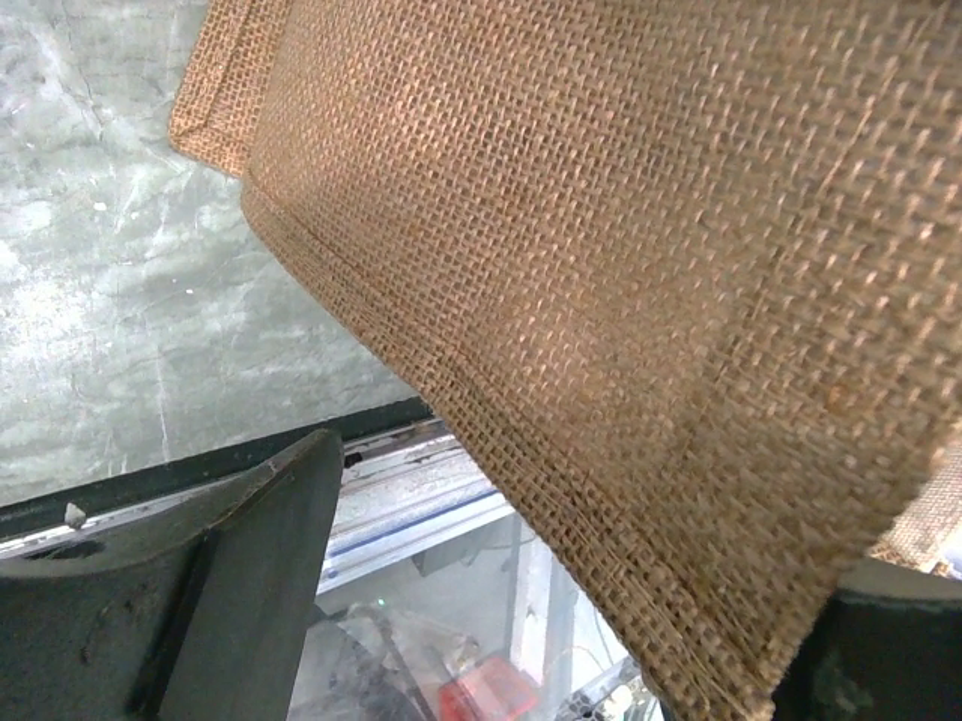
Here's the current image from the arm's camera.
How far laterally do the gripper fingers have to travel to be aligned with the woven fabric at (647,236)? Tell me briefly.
For the woven fabric at (647,236): 25 millimetres right.
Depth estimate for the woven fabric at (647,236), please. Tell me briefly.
Roughly 93 millimetres.
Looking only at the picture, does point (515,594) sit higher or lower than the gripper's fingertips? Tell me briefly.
In the picture, point (515,594) appears lower than the gripper's fingertips.
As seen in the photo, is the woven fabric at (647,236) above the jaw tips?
Yes.
